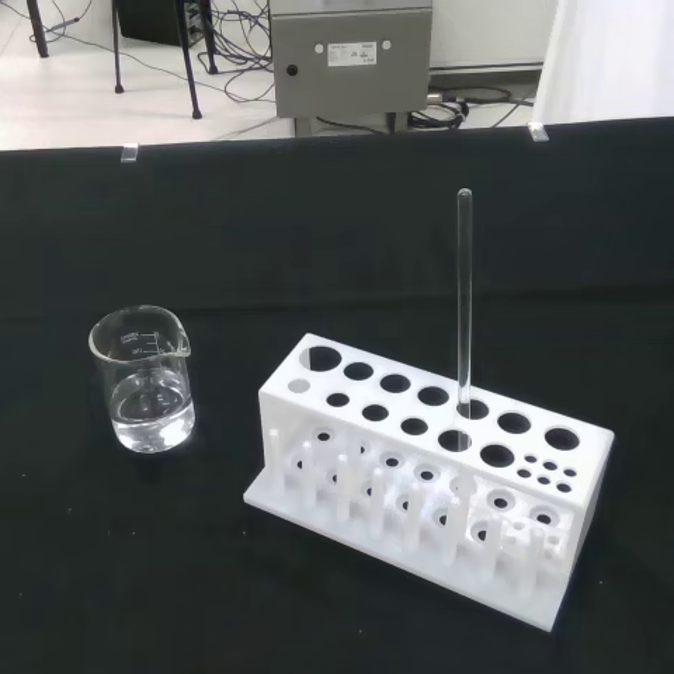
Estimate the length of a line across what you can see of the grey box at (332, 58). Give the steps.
Physical size ≈ 44.2 cm
Edges: (274, 58), (428, 58)
Apparent size = 428 - 274 = 154 px
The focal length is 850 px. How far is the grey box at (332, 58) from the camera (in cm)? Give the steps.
Distance = focal length · physical size / apparent size = 850 · 44.2 / 154 = 244.0 cm
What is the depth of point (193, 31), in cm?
323.3
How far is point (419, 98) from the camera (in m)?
2.542
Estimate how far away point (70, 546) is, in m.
0.604
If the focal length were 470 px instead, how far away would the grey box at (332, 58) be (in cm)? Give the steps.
Distance = focal length · physical size / apparent size = 470 · 44.2 / 154 = 134.9 cm
